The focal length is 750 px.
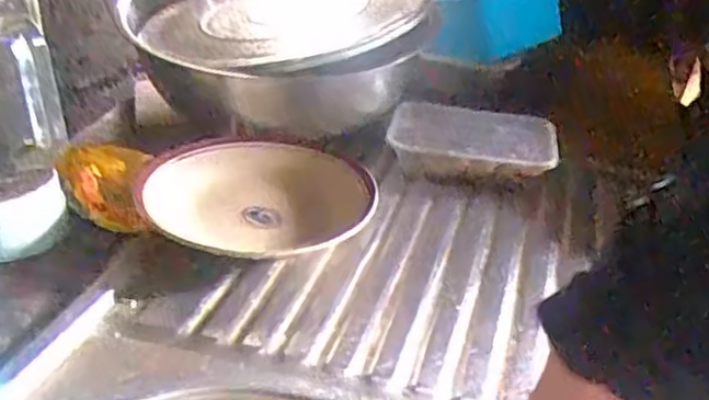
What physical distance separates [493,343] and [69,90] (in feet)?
1.820

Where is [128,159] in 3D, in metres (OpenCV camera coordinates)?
(-0.204, -0.036, 0.693)

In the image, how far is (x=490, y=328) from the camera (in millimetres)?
564

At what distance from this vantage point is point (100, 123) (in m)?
0.850

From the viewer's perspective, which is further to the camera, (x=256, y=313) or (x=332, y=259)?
(x=332, y=259)

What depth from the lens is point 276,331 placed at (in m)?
0.541

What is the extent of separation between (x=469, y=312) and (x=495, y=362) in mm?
58

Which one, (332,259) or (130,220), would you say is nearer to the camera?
(332,259)

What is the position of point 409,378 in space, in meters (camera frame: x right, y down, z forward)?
(0.038, 0.123, 0.508)

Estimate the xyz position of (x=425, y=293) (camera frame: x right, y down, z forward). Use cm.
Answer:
(5.8, 7.5, 59.6)

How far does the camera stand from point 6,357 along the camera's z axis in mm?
515

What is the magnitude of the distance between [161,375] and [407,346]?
6.74 inches

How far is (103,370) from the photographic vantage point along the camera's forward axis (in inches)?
19.92

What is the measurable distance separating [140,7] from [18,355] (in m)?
0.435

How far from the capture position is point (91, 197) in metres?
0.674

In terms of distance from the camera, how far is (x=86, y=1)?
850 millimetres

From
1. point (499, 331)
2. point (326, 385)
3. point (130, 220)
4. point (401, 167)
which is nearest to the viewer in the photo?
point (326, 385)

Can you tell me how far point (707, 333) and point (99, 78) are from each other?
0.768 metres

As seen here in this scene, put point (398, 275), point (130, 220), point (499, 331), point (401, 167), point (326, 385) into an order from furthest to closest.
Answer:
point (401, 167) → point (130, 220) → point (398, 275) → point (499, 331) → point (326, 385)

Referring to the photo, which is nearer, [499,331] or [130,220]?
[499,331]

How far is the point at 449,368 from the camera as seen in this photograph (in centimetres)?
52.1

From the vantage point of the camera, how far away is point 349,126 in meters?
0.796

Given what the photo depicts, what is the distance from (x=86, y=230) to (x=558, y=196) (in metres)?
0.444
